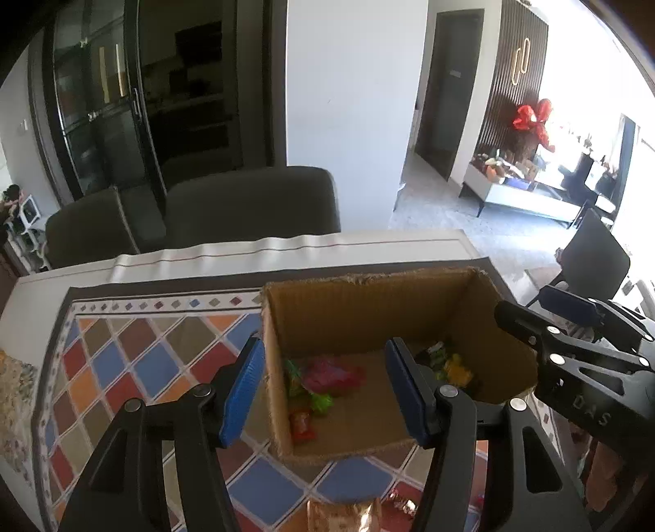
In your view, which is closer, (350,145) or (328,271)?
(328,271)

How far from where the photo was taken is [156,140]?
2.237 m

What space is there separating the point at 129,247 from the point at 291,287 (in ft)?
1.961

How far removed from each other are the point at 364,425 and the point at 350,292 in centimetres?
16.5

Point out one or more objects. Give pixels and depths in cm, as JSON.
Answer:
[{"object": "pink packet", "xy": [334, 375], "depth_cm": 29.2}, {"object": "red sachet", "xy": [301, 426], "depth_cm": 24.7}, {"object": "patterned tabletop", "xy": [135, 368], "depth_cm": 28.4}, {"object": "cardboard box", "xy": [368, 310], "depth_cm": 25.3}]

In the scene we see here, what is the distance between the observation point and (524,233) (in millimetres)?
1878

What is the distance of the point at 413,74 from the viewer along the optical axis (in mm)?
799

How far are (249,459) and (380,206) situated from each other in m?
1.356

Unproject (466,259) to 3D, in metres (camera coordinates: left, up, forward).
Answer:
(-0.302, 0.041, 0.474)

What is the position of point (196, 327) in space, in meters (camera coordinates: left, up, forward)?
(0.194, -0.075, 0.343)

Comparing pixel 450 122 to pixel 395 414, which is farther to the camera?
pixel 450 122

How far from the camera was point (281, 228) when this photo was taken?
19.64 inches

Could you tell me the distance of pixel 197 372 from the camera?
0.296m

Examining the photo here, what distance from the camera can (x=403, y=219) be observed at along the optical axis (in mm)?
1824

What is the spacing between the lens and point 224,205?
1.519 feet

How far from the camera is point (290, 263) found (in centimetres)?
44.2

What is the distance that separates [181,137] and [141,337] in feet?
9.895
